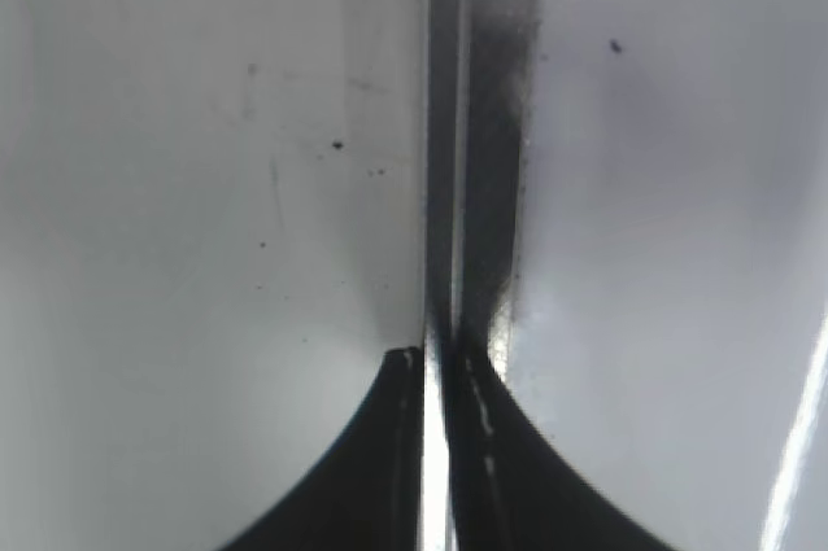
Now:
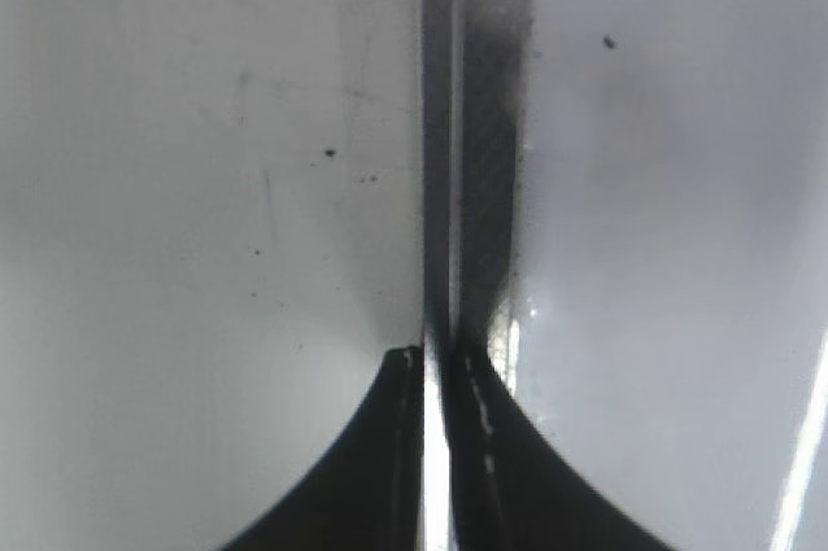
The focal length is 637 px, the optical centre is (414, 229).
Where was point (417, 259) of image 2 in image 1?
[417, 261]
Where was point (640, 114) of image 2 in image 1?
[642, 118]
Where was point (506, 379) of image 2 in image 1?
[507, 380]
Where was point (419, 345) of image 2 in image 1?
[420, 346]
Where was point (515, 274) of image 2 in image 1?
[515, 275]
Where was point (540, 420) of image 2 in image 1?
[540, 422]
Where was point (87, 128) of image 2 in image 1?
[85, 126]
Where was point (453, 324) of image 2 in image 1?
[454, 325]
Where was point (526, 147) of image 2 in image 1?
[528, 149]
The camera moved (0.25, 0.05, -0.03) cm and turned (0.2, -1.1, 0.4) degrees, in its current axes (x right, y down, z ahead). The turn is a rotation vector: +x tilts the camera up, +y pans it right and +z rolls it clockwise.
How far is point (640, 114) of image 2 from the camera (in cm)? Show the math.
Match in image 1: (642, 118)
Lens distortion: small
Without the rotation = (642, 118) rotated by (-0.2, 1.1, -0.4) degrees = (655, 118)
Shift in x = 655 - 640 = 15 px
Pixels from centre = 655 - 414 = 241 px
Depth = (focal length * move right - pixels from centre * move ahead) / shift = (637 * 0.25 - 241 * (-0.03)) / 15 = (159.25 - (-7.23)) / 15 = 166.48 / 15 = 11.1 cm
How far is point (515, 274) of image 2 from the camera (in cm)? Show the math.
Match in image 1: (515, 275)
Lens distortion: small
Without the rotation = (515, 275) rotated by (-0.2, 1.1, -0.4) degrees = (528, 277)
Shift in x = 528 - 515 = 13 px
Pixels from centre = 528 - 414 = 114 px
Depth = (focal length * move right - pixels from centre * move ahead) / shift = (637 * 0.25 - 114 * (-0.03)) / 13 = (159.25 - (-3.42)) / 13 = 162.67 / 13 = 12.5 cm
